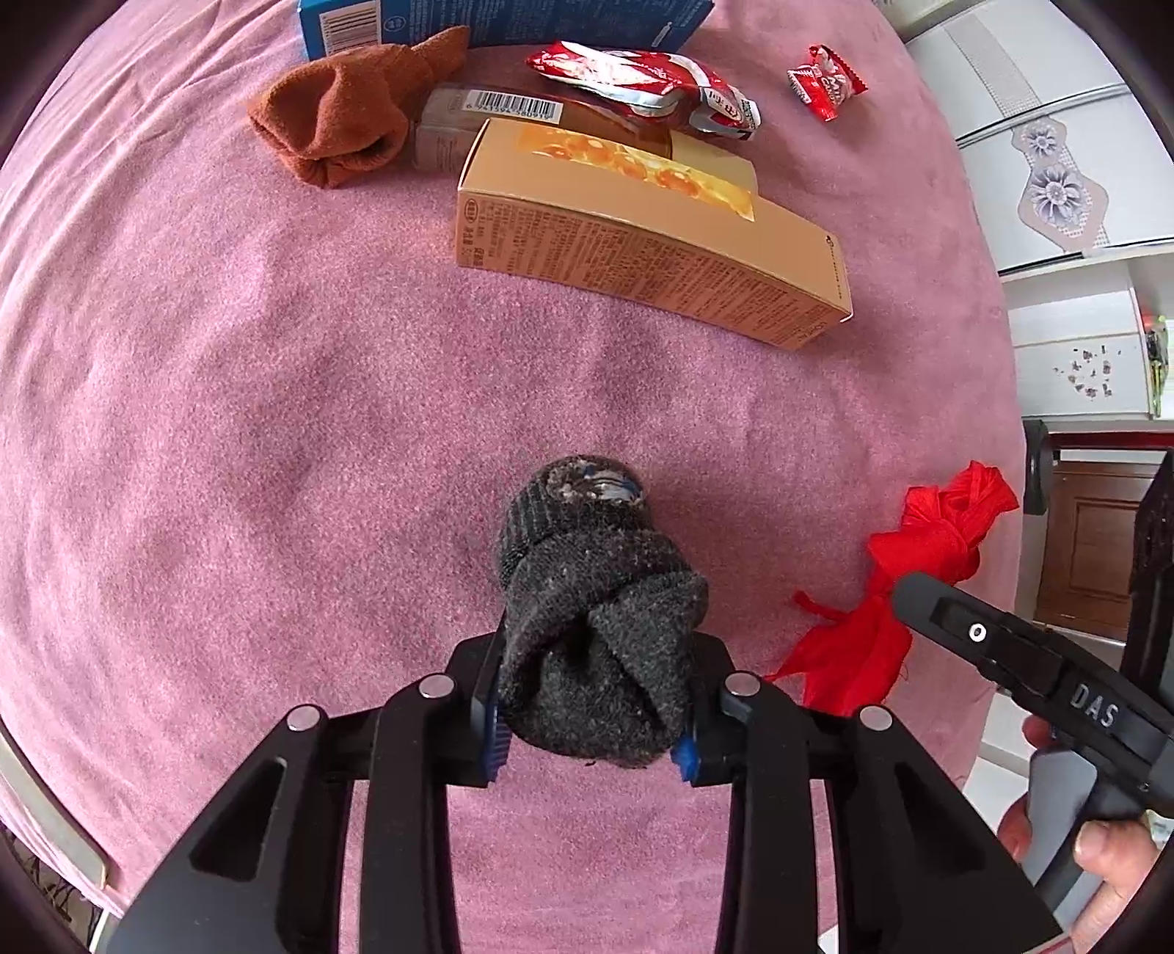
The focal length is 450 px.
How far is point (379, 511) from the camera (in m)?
0.120
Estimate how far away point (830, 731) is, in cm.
6.6
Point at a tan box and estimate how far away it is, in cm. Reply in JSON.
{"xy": [552, 203], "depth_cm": 9.8}
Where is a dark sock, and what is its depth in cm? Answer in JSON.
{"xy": [605, 604], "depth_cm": 8.1}
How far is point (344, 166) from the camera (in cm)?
10.2
